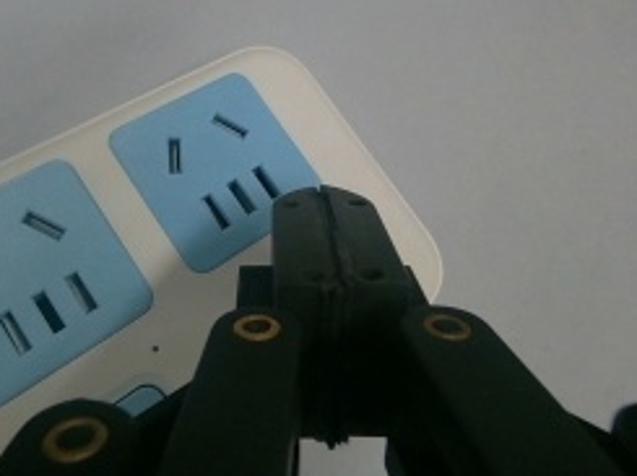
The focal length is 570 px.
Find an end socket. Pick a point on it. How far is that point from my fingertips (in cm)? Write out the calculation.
Where the fingertips would meet: at (313, 238), depth ~ 11.4 cm
End socket: at (217, 167), depth ~ 11.6 cm
Forward = object depth - fingertip depth = 11.6 - 11.4 = 0.2 cm
Right of the fingertips ~ -2.0 cm
Down from the fingertips ~ -1.4 cm
Distance = sqrt(forward**2 + right**2 + down**2) = sqrt(0.2**2 + (-2.0)**2 + (-1.4)**2) = 2.4 cm
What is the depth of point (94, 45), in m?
0.154
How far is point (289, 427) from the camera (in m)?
0.057
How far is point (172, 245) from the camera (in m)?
0.108
